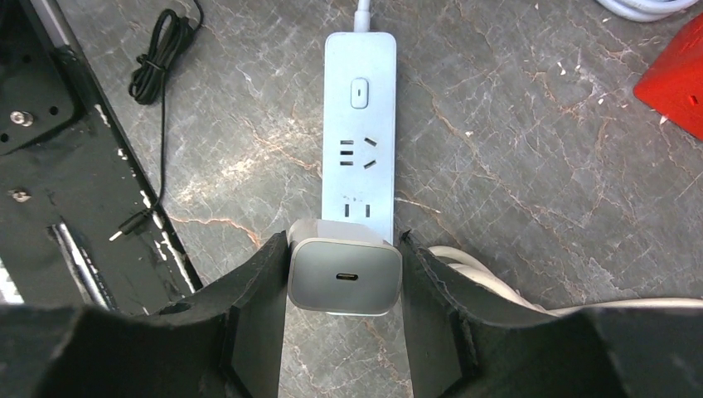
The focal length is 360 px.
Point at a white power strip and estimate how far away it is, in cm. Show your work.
Pixel: (360, 51)
Opposite edges: (324, 136), (395, 137)
Apparent span = sqrt((395 - 324)^2 + (137 - 136)^2) = 71 px
Actual span ≈ 4.3 cm
Distance from the camera = focal length * actual span / apparent span = 360 * 4.3 / 71 = 21.8 cm
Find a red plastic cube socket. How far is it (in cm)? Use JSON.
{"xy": [670, 86], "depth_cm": 21.0}
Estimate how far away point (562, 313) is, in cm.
23.6
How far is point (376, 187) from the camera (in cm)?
21.7
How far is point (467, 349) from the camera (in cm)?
6.3
